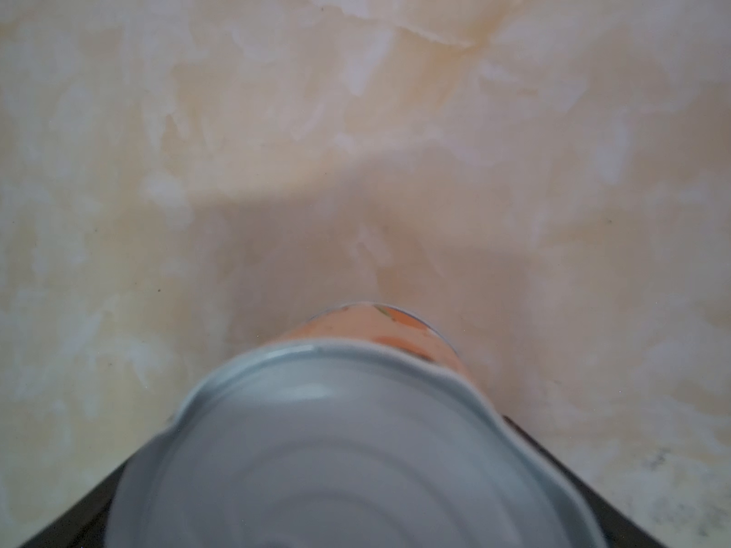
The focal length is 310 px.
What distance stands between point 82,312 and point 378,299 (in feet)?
0.390

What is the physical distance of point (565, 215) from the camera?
103 millimetres

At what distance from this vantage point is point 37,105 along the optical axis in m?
0.115

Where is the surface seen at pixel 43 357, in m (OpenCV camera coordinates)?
(-0.132, 0.033, 0.115)

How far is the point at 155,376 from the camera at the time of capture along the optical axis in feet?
0.367

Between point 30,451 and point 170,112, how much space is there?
0.142m

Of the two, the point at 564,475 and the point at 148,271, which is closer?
the point at 564,475

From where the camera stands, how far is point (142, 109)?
0.367 feet

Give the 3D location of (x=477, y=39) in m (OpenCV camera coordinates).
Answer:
(0.037, -0.074, 0.104)

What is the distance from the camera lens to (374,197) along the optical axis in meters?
0.106

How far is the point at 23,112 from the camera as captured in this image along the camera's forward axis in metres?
0.115

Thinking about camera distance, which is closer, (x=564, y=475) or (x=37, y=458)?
(x=564, y=475)

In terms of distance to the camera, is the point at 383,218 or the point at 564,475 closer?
the point at 564,475

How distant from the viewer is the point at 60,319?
11.5cm

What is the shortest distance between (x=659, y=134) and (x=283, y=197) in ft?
0.393

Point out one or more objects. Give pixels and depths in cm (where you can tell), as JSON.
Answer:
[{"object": "orange can", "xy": [356, 451]}, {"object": "floor", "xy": [100, 165], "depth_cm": 11.3}]

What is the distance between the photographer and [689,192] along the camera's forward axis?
101mm

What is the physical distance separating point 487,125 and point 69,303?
0.561 ft
